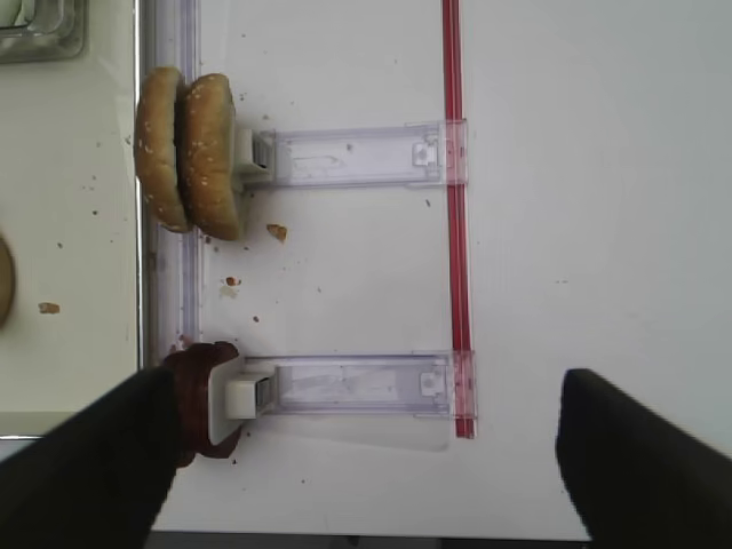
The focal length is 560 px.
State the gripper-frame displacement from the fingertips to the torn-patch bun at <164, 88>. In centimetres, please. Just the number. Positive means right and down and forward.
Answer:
-9.3, -5.1, +17.2
